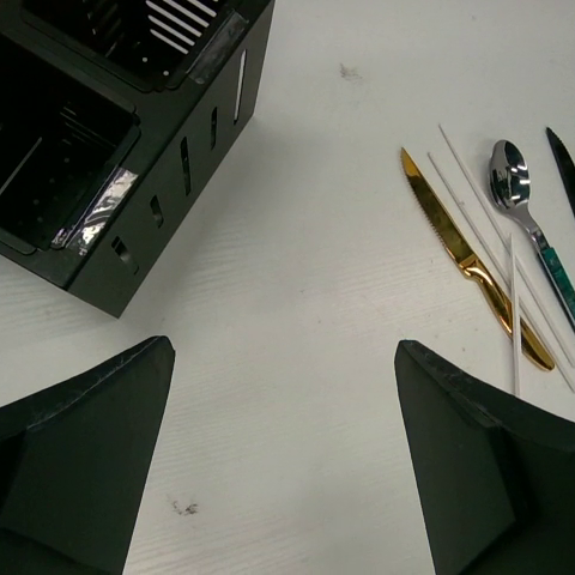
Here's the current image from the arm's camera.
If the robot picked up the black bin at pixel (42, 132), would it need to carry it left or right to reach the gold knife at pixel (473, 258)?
Right.

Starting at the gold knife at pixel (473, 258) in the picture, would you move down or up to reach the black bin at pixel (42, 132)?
Up.

